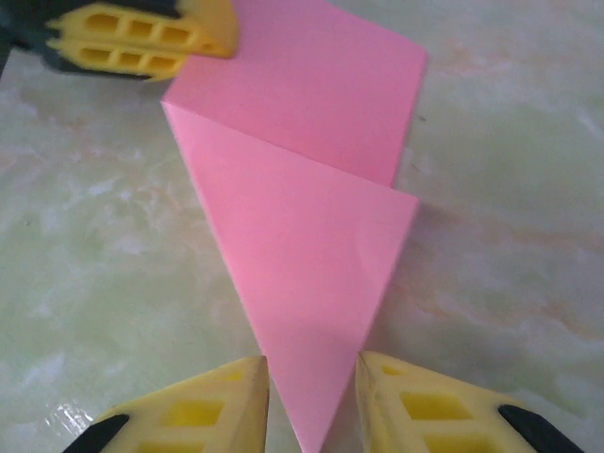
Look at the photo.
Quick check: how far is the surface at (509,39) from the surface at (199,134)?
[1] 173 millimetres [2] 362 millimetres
1

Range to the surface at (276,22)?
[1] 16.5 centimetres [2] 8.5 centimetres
1

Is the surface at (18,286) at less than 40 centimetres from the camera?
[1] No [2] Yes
2

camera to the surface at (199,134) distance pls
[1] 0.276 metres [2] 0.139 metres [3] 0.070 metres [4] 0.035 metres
2

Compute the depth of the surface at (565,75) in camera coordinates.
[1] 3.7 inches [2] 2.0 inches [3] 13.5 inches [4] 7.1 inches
4

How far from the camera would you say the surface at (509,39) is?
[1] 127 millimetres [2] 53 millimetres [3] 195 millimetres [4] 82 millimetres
3

